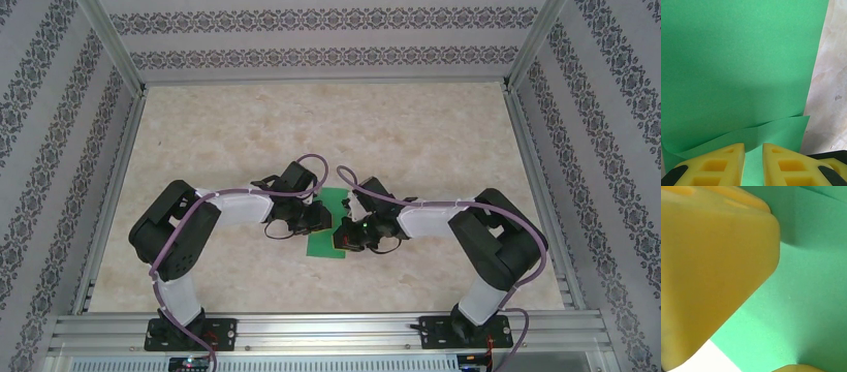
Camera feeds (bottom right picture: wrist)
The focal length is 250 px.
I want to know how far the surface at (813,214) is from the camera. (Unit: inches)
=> about 2.6 in
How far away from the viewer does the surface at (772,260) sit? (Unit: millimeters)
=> about 68 mm
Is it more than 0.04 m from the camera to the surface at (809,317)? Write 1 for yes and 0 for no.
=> 1
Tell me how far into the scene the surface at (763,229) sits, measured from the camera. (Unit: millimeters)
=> about 63 mm
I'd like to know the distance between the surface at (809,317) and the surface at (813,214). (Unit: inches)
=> about 1.3 in
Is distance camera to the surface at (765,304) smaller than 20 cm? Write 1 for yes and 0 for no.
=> 1
